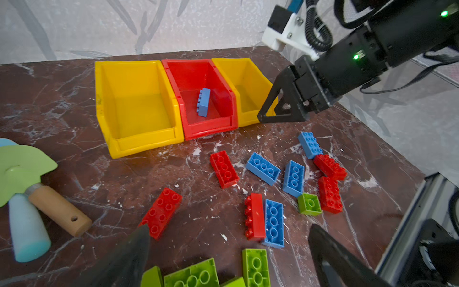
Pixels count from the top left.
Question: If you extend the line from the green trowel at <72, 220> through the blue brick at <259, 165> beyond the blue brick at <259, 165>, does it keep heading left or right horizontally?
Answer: Right.

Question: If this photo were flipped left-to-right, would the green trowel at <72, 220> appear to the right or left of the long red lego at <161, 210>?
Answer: Right.

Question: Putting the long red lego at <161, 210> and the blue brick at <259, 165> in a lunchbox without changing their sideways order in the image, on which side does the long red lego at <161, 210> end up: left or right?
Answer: Left.

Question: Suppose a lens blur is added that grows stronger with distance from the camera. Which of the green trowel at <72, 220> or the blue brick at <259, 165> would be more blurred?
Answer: The blue brick.

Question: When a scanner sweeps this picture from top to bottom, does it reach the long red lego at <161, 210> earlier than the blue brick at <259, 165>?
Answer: No.

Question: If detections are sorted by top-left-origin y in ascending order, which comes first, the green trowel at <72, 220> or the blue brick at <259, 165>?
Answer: The blue brick.

